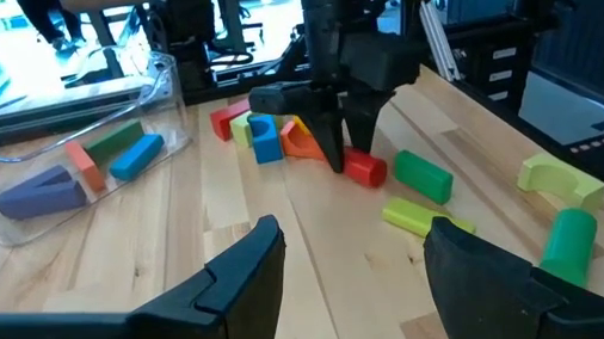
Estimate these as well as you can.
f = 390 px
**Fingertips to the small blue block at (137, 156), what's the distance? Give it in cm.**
40.7

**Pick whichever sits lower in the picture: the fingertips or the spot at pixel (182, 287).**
the spot at pixel (182, 287)

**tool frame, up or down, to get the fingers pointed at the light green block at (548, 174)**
down

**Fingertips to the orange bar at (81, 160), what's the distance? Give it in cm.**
40.9

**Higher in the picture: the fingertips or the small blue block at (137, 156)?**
the small blue block at (137, 156)

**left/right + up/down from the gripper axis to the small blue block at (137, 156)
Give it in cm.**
22.2 left; 8.3 down

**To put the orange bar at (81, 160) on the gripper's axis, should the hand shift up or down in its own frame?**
down

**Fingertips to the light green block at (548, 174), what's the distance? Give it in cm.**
30.8

